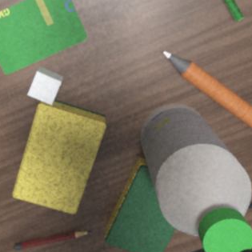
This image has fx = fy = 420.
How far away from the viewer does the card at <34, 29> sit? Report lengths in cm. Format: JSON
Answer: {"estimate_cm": 37.7}
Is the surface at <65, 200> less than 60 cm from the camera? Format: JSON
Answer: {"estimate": true}
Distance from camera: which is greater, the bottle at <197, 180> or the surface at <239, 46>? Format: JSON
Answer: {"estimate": "surface at <239, 46>"}
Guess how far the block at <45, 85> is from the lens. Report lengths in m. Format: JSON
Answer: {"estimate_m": 0.372}
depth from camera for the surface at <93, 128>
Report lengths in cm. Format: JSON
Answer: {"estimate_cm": 38.3}
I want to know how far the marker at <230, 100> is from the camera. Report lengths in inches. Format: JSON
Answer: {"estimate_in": 15.6}
